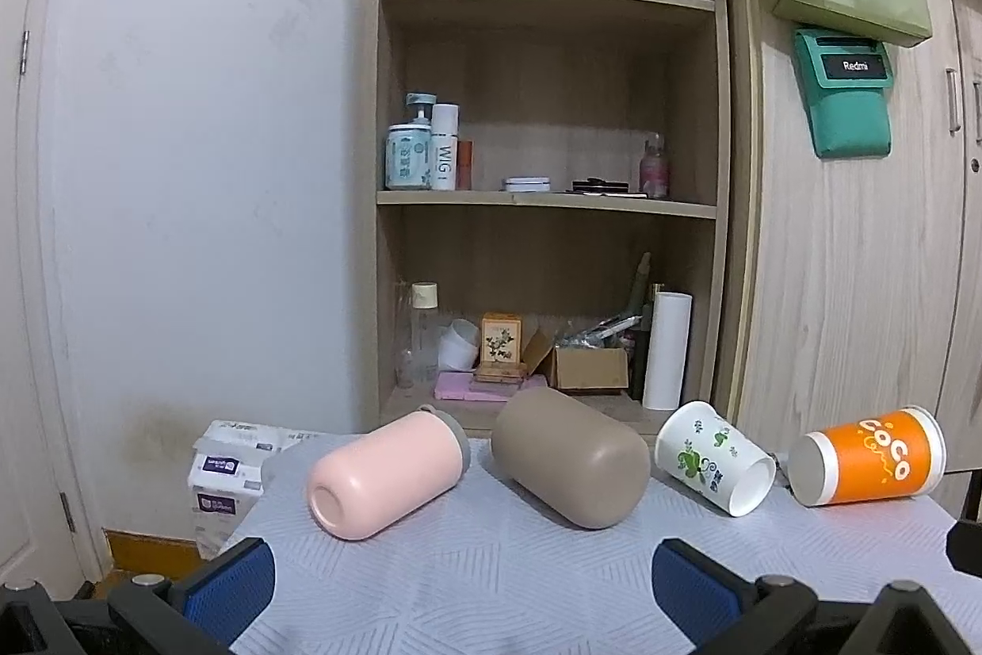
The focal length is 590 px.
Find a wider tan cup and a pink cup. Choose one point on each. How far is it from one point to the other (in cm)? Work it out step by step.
Wider tan cup: pixel (570, 454), depth ≈ 38.9 cm
Pink cup: pixel (363, 486), depth ≈ 37.3 cm
Offset in the image plane ≈ 13.6 cm
Depth offset = 38.9 − 37.3 = 1.6 cm
Total distance = √(offset in the image plane² + depth offset²) = √(13.6² + 1.6²) = 13.7 cm
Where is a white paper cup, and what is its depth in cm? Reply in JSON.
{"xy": [707, 454], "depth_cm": 41.9}
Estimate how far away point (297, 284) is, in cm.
117.6
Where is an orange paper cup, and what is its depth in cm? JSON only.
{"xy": [892, 454], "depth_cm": 39.5}
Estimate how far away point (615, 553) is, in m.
0.375
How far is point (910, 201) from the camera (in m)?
0.629
